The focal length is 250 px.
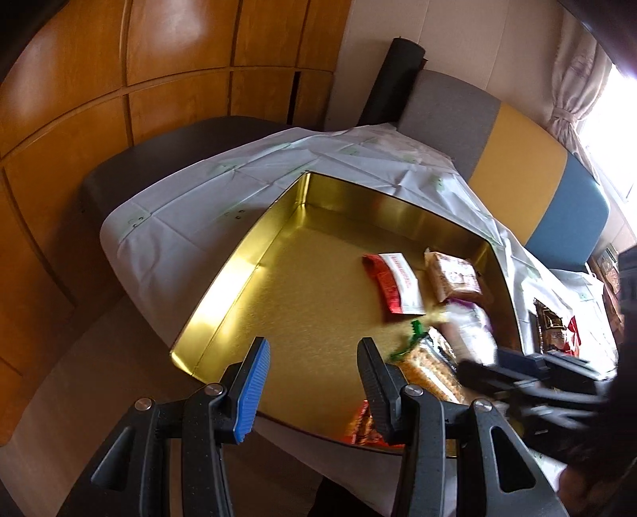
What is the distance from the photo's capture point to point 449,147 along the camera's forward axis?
792mm

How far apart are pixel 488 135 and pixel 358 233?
2.992 ft

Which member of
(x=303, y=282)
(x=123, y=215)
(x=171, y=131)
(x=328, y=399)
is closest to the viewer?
(x=328, y=399)

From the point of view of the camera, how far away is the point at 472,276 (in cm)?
24.7

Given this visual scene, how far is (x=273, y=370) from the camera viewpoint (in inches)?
7.17

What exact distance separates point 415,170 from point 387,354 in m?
0.441

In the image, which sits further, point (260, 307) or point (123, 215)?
point (123, 215)

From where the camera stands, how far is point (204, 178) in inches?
13.73

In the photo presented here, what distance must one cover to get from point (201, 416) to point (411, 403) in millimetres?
68

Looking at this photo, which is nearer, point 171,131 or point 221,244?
point 221,244

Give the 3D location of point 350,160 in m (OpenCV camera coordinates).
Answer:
(0.078, -0.239, 0.458)

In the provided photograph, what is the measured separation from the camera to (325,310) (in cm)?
22.5

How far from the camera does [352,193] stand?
0.301 meters

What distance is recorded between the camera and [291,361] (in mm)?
189

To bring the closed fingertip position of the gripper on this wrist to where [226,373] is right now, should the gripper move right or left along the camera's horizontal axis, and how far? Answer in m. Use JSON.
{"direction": "left", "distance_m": 0.035}

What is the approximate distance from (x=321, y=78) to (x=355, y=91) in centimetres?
22.2

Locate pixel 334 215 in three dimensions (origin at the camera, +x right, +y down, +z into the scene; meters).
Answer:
(0.029, -0.083, 0.322)

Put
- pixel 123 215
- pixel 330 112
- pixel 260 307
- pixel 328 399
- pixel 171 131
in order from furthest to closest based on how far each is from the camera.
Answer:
pixel 330 112
pixel 171 131
pixel 123 215
pixel 260 307
pixel 328 399

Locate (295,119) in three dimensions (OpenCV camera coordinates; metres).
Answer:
(-0.089, -0.796, 1.050)

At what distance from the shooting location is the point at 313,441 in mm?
159

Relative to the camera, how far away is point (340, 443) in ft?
0.356

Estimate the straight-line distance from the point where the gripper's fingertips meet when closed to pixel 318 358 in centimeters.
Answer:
7.2

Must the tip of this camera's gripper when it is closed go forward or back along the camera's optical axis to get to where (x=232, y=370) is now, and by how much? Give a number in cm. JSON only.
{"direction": "back", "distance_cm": 4.0}

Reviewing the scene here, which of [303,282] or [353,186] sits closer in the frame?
[303,282]

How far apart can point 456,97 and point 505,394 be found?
1108 mm

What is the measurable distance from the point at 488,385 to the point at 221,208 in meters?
0.337

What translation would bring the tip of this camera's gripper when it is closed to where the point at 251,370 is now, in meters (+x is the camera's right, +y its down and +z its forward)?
(-0.023, 0.001, -0.042)
